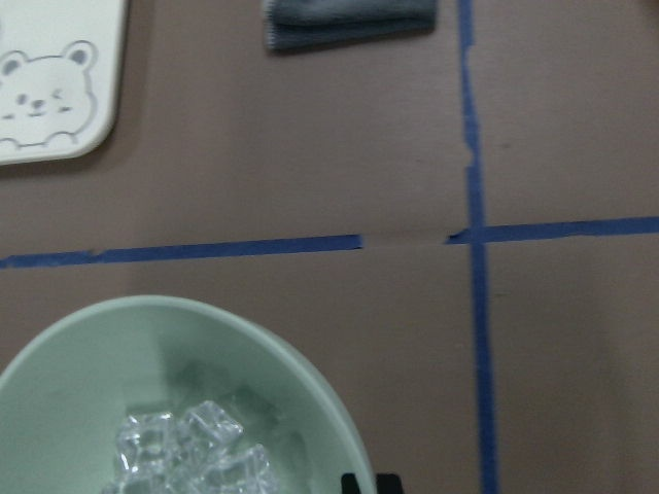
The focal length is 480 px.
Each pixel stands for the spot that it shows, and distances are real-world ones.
Please estimate how far the spot at x=102, y=219 lies from the spot at x=529, y=185. Answer in a sentence. Measured point to point, the spot at x=102, y=219 and the spot at x=529, y=185 are 29.0 centimeters apart.
How much distance separates the camera from the spot at x=632, y=40? Answer in a sentence. Relative to the camera, the spot at x=632, y=40 sits at a depth of 30.2 centimeters.
So how far away from us is the spot at x=102, y=219 in this picture? Answer in a sentence. The spot at x=102, y=219 lies at roughly 33.9 centimeters from the camera.
